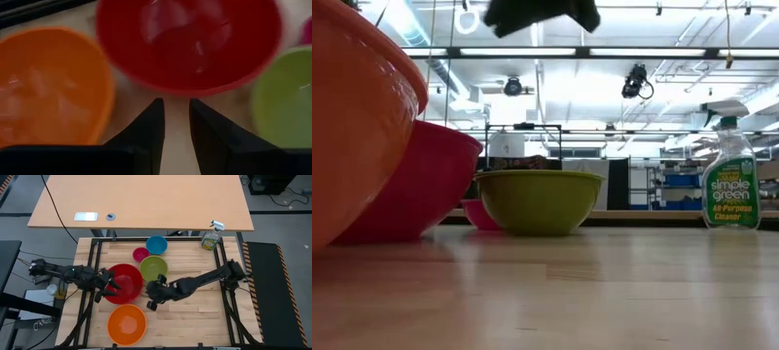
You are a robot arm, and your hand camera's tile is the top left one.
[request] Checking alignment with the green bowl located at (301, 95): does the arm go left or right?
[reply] right
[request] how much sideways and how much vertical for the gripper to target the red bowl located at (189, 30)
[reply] right: 42mm, then up: 8mm
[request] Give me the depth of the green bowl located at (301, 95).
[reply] 300mm
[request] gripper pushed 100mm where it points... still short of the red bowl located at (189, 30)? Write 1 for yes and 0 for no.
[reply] 1
